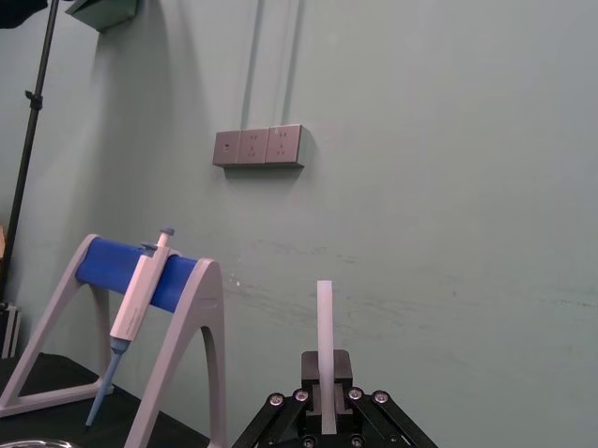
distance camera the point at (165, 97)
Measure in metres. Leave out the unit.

1.168

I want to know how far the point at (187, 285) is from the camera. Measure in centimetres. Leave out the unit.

43.6

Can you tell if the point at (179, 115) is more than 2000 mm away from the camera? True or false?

False.

